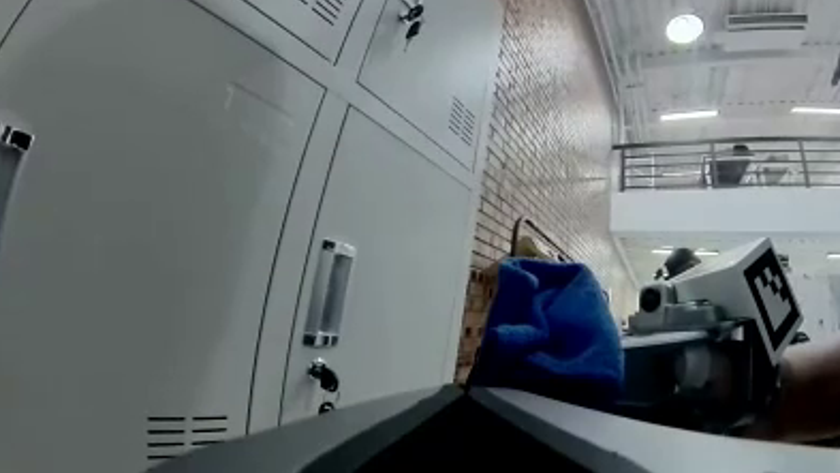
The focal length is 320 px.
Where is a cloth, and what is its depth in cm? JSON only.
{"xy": [556, 322], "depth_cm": 12.6}
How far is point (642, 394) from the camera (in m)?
0.14
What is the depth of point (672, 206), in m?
4.41
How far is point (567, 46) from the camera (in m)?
2.88
